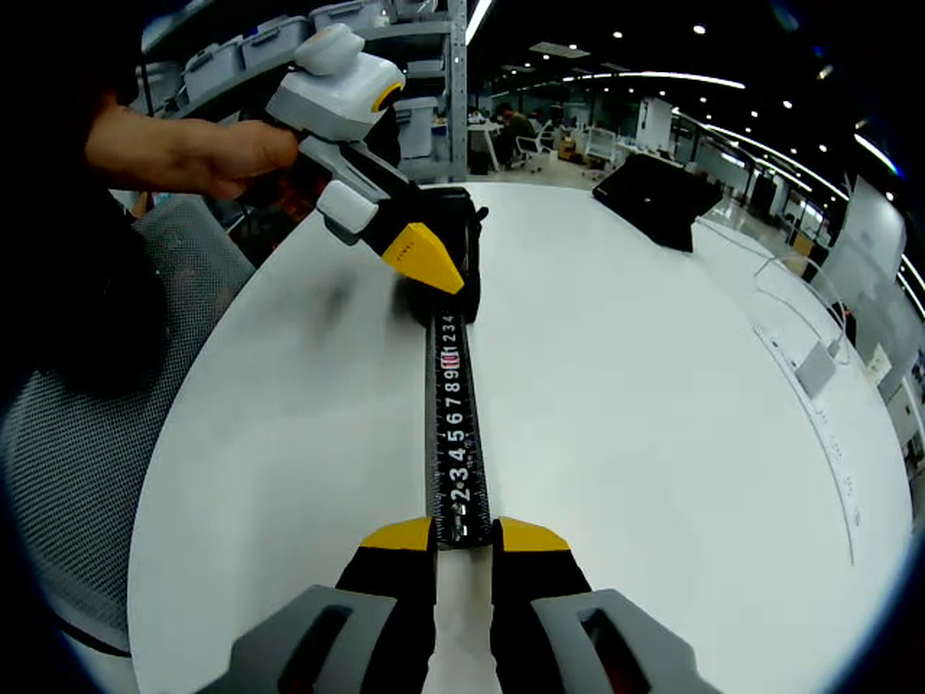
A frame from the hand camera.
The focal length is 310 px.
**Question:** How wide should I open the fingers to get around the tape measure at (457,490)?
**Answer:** 2.3 cm

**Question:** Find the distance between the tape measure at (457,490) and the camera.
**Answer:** 11.8 cm

